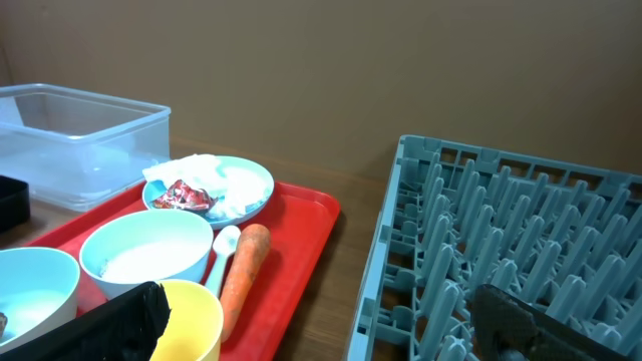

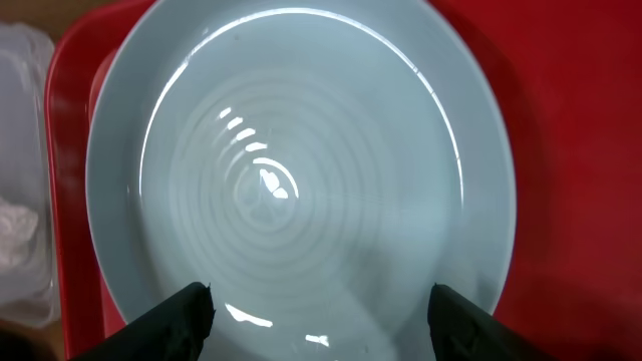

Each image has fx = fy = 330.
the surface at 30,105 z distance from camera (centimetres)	19.4
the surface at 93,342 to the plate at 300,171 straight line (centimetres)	17.2
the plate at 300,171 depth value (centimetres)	13.9
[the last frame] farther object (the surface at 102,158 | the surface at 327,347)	surface at 102,158
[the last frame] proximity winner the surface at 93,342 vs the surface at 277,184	surface at 277,184
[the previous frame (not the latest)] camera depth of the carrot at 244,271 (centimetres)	32.5
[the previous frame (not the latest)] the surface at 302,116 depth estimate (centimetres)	62.4
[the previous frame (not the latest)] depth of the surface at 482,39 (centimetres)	48.7
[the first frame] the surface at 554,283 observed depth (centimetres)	34.7
